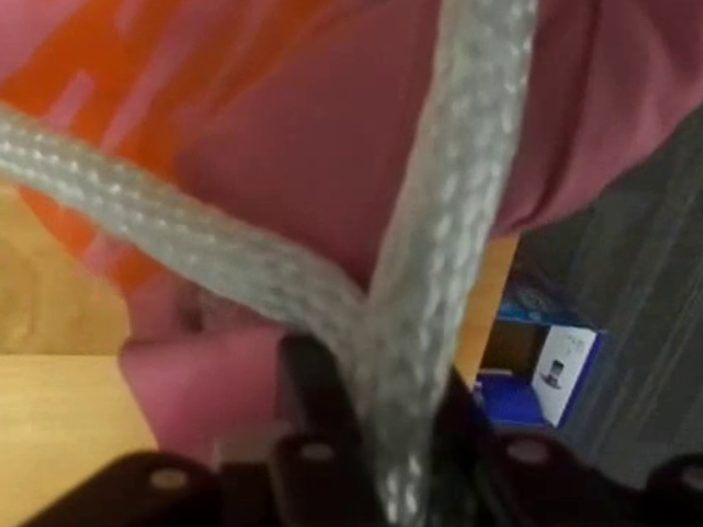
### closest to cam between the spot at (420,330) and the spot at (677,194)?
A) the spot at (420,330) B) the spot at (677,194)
A

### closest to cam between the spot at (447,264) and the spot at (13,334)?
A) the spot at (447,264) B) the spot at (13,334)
A

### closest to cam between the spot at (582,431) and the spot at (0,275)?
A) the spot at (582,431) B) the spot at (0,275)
B

